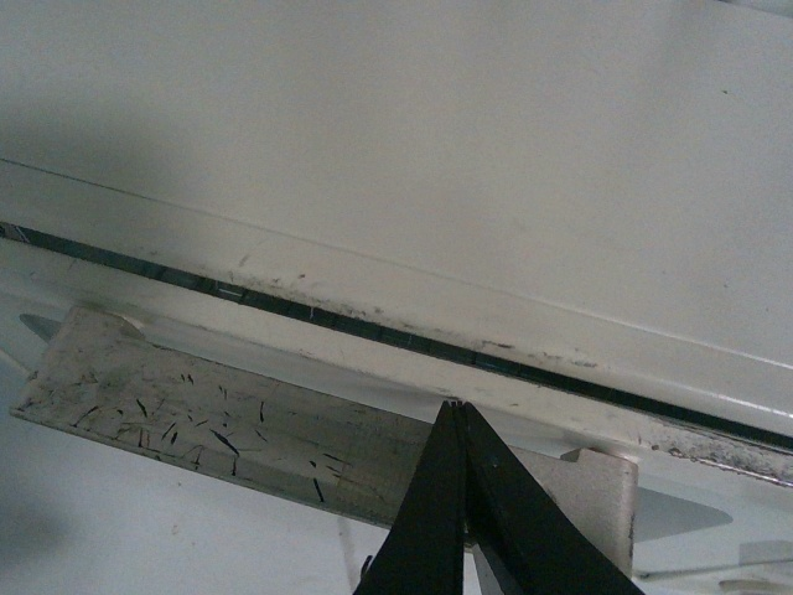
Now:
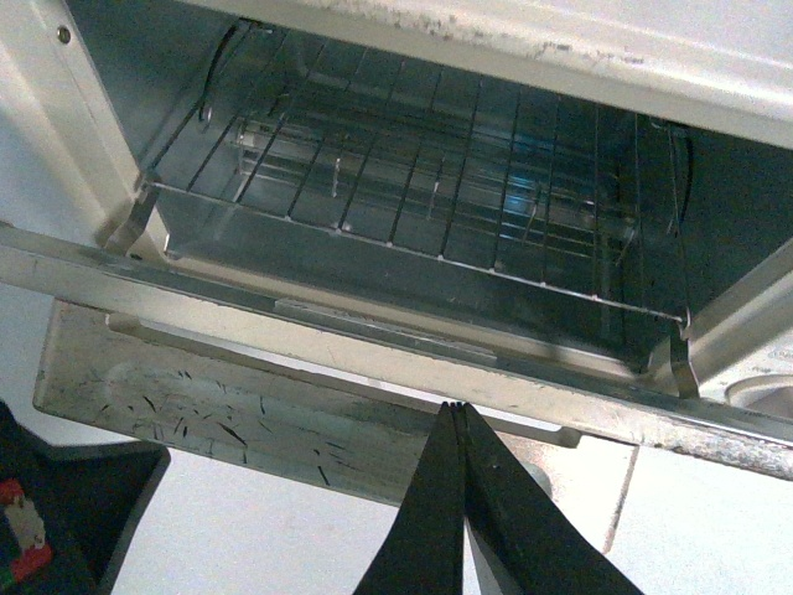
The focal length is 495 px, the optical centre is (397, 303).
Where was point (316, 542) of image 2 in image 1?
out of view
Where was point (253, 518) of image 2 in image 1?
out of view
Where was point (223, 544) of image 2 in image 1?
out of view
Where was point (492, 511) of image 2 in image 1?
on the gripper
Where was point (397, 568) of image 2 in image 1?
on the gripper
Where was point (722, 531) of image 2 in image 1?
out of view
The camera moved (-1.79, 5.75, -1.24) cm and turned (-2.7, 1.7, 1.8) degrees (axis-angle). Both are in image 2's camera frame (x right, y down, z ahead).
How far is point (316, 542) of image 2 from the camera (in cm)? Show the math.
Match in image 1: out of view, so can't triangulate
Depth by eye ~ 24.4 cm
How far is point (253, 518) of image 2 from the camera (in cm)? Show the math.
Match in image 1: out of view, so can't triangulate
Depth by eye ~ 24.6 cm
